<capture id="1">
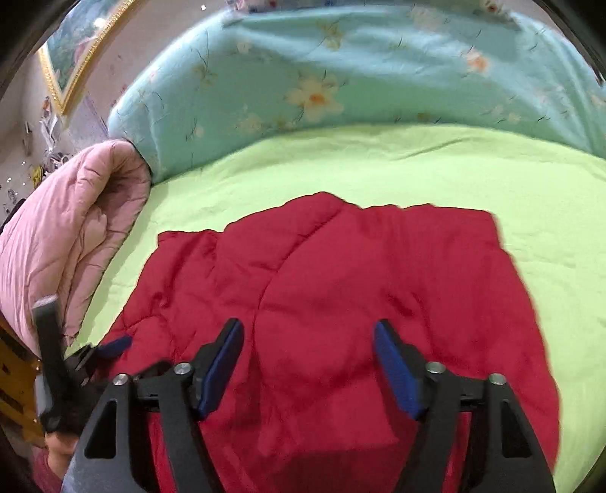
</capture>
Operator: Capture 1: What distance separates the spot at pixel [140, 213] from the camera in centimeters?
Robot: 58.0
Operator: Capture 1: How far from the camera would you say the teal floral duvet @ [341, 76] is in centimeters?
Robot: 33.2
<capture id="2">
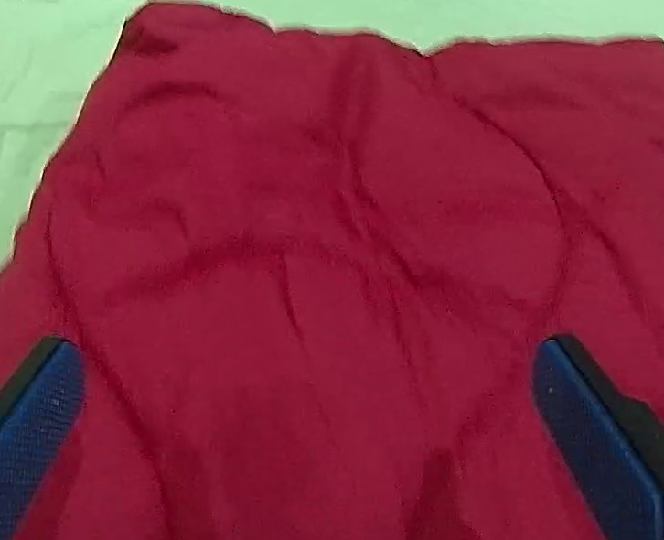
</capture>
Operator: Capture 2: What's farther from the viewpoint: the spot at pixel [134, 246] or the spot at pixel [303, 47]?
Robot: spot at pixel [303, 47]
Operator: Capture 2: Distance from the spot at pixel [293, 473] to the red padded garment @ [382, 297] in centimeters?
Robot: 6.1
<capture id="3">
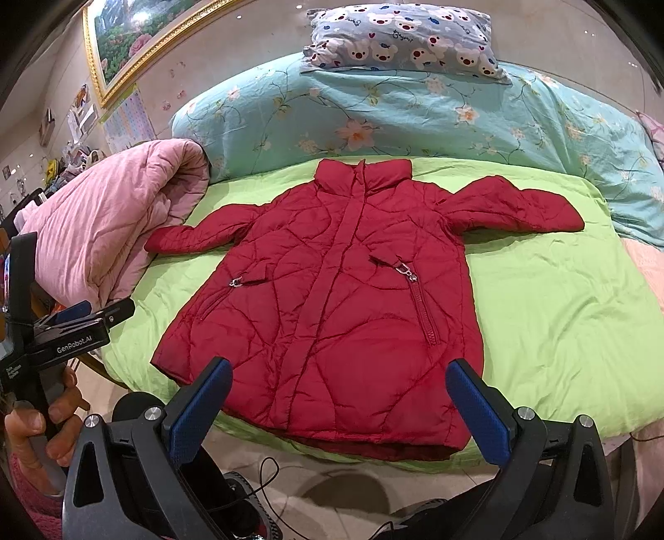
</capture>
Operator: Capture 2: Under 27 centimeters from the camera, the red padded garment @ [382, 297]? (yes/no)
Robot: Yes.
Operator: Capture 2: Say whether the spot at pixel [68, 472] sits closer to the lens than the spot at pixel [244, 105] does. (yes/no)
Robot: Yes.
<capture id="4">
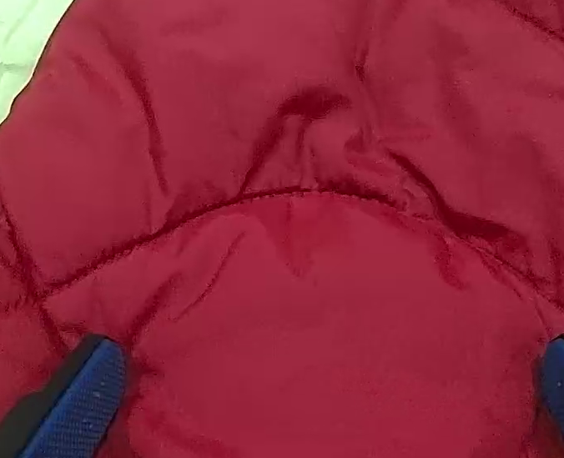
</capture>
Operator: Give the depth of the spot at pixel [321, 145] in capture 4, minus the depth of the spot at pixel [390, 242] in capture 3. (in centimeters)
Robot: -31.3
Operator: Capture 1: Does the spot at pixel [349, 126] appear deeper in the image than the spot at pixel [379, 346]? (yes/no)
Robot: Yes.
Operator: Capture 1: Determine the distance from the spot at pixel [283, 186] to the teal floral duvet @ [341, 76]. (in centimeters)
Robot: 24.3
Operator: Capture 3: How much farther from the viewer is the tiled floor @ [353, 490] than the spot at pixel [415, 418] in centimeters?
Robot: 28.1
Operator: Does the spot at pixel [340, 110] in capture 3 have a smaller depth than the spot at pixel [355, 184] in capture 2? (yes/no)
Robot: No.
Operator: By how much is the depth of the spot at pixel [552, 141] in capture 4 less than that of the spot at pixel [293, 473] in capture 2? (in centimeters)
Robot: 2.4
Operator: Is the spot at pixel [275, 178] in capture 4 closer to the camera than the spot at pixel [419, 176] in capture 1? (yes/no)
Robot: Yes.
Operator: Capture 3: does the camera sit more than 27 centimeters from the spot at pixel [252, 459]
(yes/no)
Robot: Yes.
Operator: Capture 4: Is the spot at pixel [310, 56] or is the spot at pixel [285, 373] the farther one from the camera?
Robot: spot at pixel [310, 56]
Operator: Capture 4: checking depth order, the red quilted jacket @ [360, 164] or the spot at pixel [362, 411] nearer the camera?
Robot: spot at pixel [362, 411]
